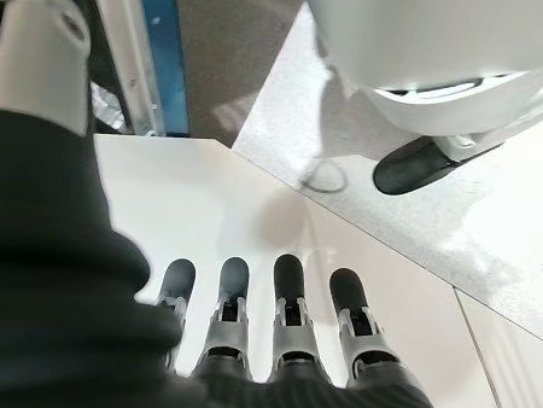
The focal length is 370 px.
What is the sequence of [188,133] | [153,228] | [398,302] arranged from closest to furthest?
[153,228]
[398,302]
[188,133]

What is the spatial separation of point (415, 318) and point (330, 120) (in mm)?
329

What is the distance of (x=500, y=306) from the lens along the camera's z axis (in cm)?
57.0

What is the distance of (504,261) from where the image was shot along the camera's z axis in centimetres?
56.0

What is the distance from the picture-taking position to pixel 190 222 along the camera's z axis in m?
0.278

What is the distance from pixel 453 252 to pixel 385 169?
0.162m

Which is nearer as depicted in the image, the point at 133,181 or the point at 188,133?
the point at 133,181

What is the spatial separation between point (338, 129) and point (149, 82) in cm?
30.4

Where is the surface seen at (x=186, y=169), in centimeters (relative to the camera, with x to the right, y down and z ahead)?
(-8.5, -3.4, 37.1)

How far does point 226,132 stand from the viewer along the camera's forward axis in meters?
0.598

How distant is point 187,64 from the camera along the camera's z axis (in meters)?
0.604

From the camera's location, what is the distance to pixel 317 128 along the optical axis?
0.578 metres

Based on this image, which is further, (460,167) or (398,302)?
(460,167)

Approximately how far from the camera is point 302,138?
58.5cm

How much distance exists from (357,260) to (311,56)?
0.330m

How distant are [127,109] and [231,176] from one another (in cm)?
12.9

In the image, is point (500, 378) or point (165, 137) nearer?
point (500, 378)

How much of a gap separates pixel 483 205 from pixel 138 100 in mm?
479

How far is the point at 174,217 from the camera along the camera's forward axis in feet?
0.889

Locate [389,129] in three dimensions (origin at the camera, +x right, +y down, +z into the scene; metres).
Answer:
(0.171, -0.109, 0.562)

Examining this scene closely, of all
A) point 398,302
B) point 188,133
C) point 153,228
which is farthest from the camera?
point 188,133

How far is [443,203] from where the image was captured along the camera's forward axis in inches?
22.26

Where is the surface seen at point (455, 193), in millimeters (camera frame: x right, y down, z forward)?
(261, -15, 561)
